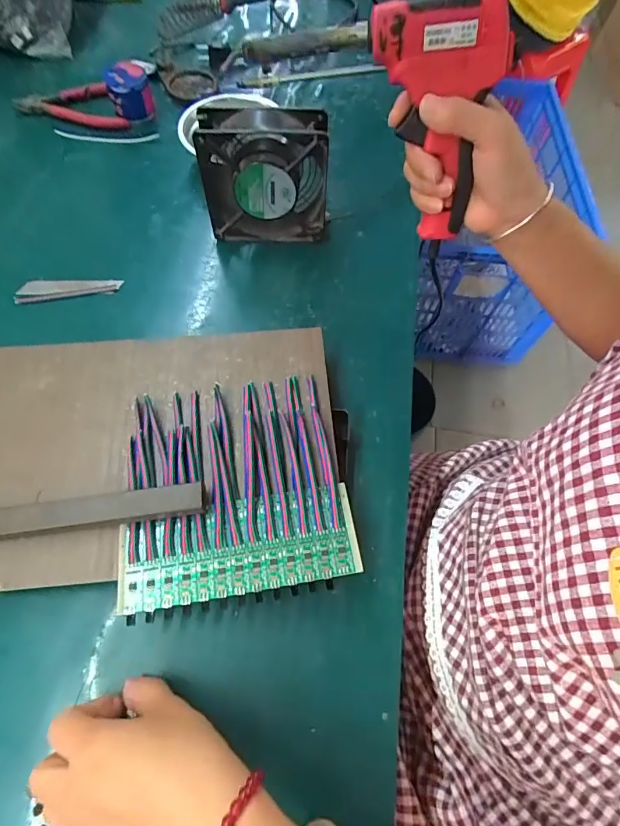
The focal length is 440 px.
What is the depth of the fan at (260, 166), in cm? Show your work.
Opposite edges: (195, 155), (328, 155)
Actual size ≈ 13.6 cm
Size in pixels = 328 - 195 = 133 px
Distance = focal length · actual size / size in pixels = 440 · 13.6 / 133 = 45.0 cm
